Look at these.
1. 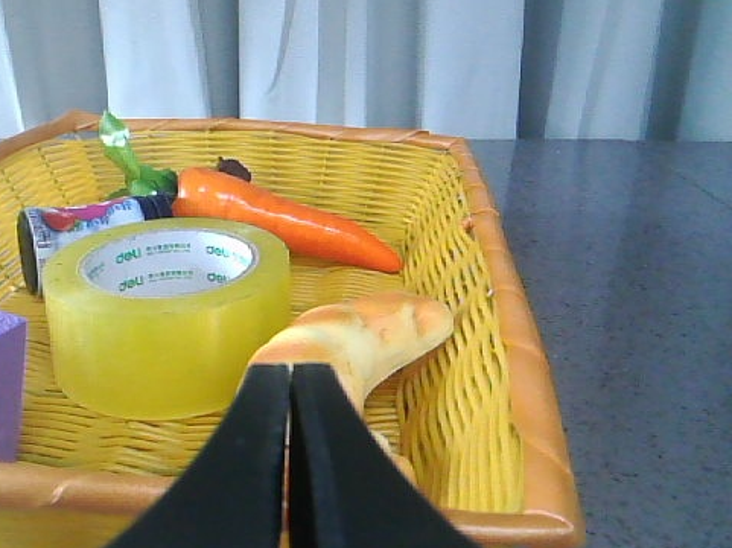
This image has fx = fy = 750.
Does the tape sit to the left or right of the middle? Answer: Left.
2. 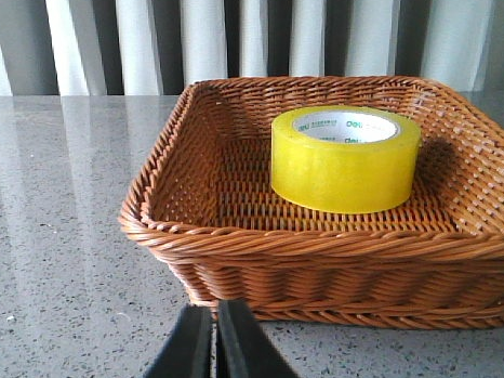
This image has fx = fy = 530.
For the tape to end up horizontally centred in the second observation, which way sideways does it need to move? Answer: Left.
